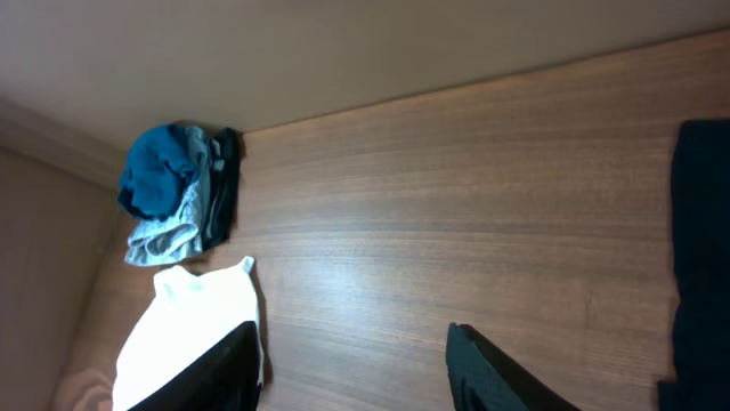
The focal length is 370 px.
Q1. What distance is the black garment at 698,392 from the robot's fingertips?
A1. 0.398 metres.

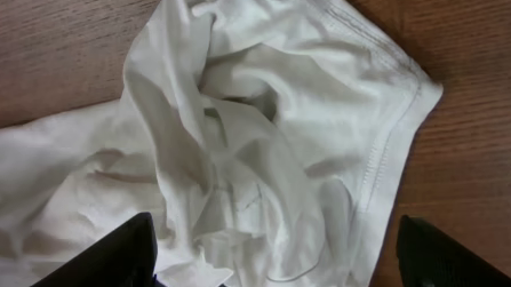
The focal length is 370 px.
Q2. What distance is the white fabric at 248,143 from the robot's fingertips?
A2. 0.091 metres.

